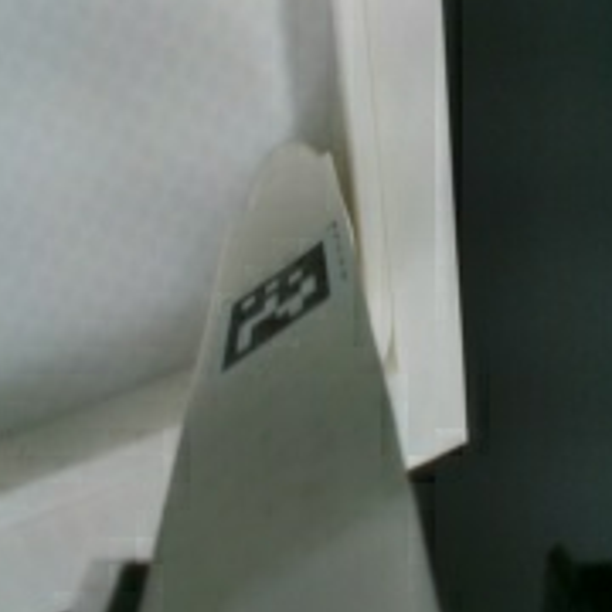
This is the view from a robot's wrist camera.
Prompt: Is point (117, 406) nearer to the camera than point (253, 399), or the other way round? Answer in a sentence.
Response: Of point (253, 399) and point (117, 406), the one in front from the camera's view is point (253, 399).

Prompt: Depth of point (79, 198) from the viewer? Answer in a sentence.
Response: In this image, the depth of point (79, 198) is roughly 17.4 cm.

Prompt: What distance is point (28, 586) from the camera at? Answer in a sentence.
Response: The image puts point (28, 586) at a depth of 17.0 cm.

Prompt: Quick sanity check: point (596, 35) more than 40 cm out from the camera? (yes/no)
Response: no

